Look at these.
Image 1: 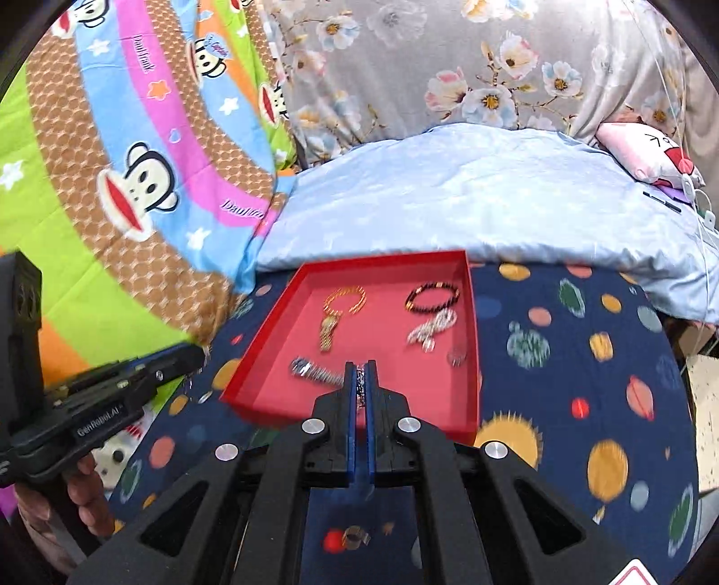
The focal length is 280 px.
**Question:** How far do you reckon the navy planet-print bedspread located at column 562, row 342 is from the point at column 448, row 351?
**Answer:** 135 millimeters or so.

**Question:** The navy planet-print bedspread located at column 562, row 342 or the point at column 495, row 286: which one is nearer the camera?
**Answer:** The navy planet-print bedspread located at column 562, row 342 is the nearer one.

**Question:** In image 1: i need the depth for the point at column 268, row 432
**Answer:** Close to 259 millimeters.

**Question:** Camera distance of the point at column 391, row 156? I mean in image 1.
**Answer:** Maybe 867 millimeters.

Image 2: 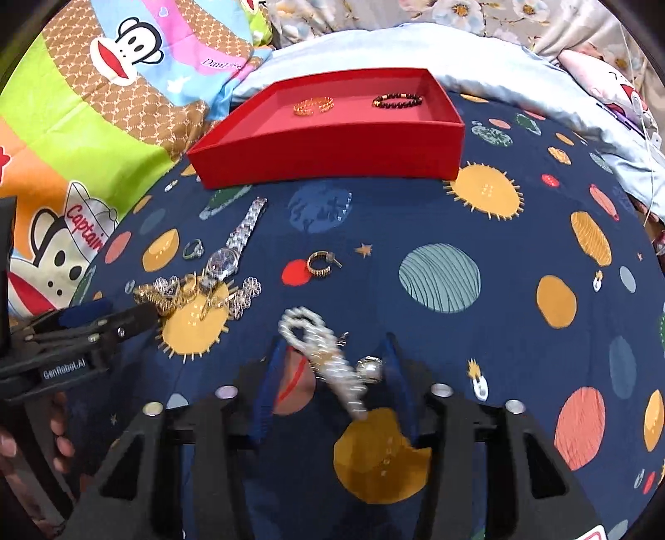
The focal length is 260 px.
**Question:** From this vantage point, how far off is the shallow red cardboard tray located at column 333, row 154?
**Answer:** I'd estimate 182 millimeters.

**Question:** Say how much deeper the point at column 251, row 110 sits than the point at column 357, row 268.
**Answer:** Just about 128 millimeters.

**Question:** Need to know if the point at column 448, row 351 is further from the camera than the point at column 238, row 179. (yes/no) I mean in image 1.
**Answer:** no

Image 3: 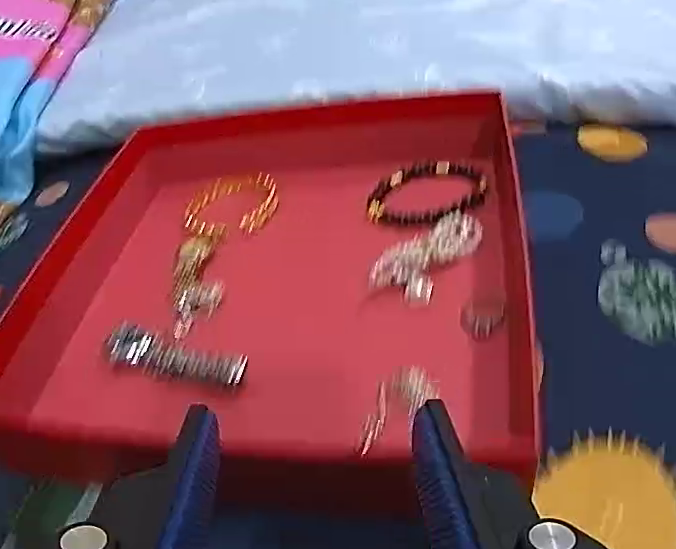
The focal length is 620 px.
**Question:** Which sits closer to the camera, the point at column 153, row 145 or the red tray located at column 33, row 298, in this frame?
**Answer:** Closer: the red tray located at column 33, row 298

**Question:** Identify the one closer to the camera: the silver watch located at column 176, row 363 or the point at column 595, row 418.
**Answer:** It looks like the point at column 595, row 418 is nearer.

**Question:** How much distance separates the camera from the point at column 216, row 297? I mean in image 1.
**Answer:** 441 millimeters or so.

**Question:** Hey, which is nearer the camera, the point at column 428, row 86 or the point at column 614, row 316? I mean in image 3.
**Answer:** It's the point at column 614, row 316.

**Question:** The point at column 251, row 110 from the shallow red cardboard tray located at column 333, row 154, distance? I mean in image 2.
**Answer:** About 198 millimeters apart.

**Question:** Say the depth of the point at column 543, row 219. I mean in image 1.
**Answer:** About 382 millimeters from the camera.

